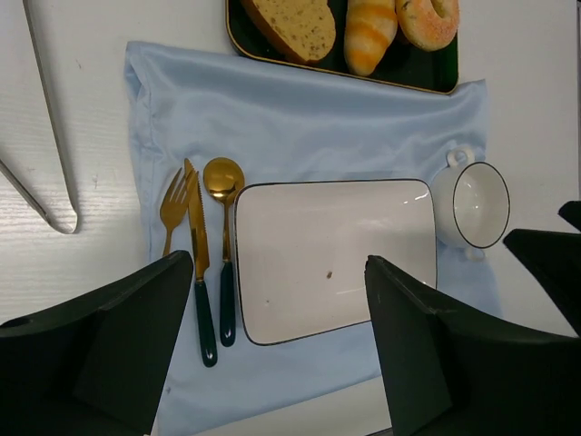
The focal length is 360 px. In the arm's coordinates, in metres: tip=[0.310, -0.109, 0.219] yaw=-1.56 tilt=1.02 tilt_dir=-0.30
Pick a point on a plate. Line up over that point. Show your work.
Plate: pixel (307, 236)
Spot straight below the gripper: (185, 251)
Error right in the picture ~ 0.122 m
Error up in the picture ~ 0.015 m
Picture right, in the arm's axes = (cos(yaw), sin(yaw)) = (cos(-1.56), sin(-1.56)) = (0.011, -1.000)
Picture up, in the arm's axes = (-sin(yaw), cos(yaw)) = (1.000, 0.011)
Move = error right * picture right + error up * picture up = 0.122 * (0.011, -1.000) + 0.015 * (1.000, 0.011) = (0.016, -0.122) m
Goal = tip + move = (0.310, -0.109) + (0.016, -0.122) = (0.326, -0.231) m
Length of the move = sqrt(0.016**2 + (-0.122)**2) = 0.123 m
Lined up to begin with (within 0.02 m)? 0.123 >= 0.02, so no
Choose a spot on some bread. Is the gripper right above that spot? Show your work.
Bread: pixel (372, 18)
Spot straight below the gripper: (185, 251)
Error right in the picture ~ 0.185 m
Error up in the picture ~ 0.255 m
Picture right, in the arm's axes = (cos(yaw), sin(yaw)) = (cos(-1.56), sin(-1.56)) = (0.011, -1.000)
Picture up, in the arm's axes = (-sin(yaw), cos(yaw)) = (1.000, 0.011)
Move = error right * picture right + error up * picture up = 0.185 * (0.011, -1.000) + 0.255 * (1.000, 0.011) = (0.257, -0.182) m
Goal = tip + move = (0.310, -0.109) + (0.257, -0.182) = (0.567, -0.291) m
Length of the move = sqrt(0.257**2 + (-0.182)**2) = 0.315 m
Lined up (within 0.02 m)? 0.315 >= 0.02, so no
